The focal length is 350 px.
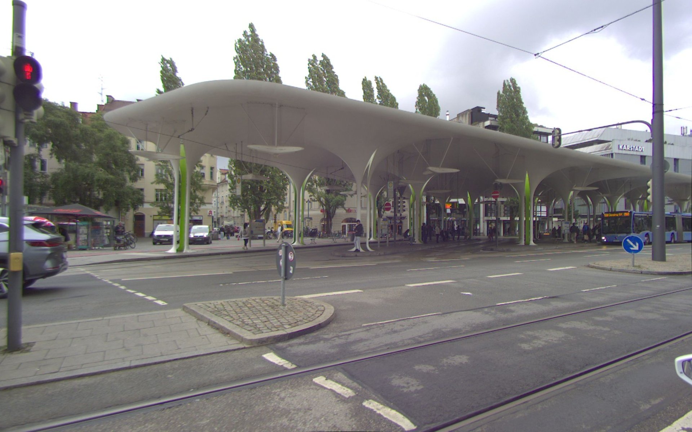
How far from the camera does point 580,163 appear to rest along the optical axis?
1211 inches

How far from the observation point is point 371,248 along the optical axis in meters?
20.0

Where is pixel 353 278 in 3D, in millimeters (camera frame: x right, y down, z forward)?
(106, 1452, 8899)

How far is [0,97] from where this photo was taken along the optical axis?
3.80m

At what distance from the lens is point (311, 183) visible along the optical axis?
5449cm

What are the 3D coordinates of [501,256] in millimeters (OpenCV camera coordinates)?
(7077, 1690, 16391)

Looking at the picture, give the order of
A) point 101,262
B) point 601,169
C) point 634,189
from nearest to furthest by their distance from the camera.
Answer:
point 101,262
point 601,169
point 634,189

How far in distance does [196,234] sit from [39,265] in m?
25.7

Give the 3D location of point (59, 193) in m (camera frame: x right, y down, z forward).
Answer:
(-32.53, -2.77, 39.89)

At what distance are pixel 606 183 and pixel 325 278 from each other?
144 ft

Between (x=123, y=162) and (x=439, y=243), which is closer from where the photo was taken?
(x=439, y=243)

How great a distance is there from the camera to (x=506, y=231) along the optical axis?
68008mm

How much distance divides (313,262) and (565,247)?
61.6 ft

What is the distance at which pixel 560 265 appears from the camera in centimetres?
1186

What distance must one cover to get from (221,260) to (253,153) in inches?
526

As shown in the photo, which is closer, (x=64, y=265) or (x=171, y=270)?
(x=64, y=265)

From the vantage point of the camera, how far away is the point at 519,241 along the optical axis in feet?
95.7

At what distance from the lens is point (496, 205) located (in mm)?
26165

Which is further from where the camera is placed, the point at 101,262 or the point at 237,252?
the point at 237,252

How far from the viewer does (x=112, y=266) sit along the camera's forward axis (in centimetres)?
1235

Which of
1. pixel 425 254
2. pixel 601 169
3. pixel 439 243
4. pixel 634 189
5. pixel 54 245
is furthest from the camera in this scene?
pixel 634 189

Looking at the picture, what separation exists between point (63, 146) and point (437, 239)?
41.7m

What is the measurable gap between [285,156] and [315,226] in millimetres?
37661
